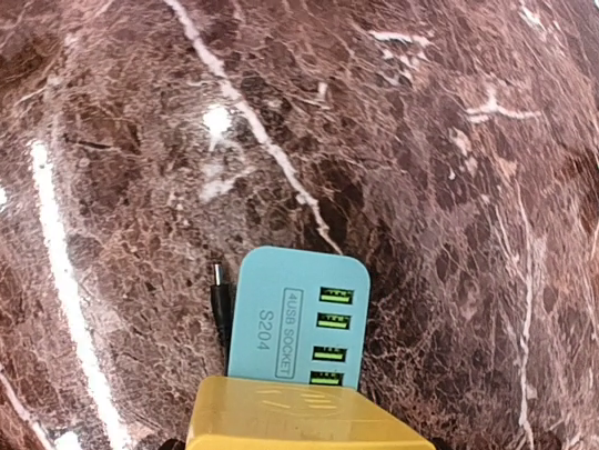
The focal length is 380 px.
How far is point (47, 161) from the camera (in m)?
0.146
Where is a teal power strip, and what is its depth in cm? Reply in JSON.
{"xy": [302, 305], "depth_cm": 14.0}
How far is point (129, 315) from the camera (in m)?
0.152
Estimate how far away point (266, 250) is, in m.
0.139
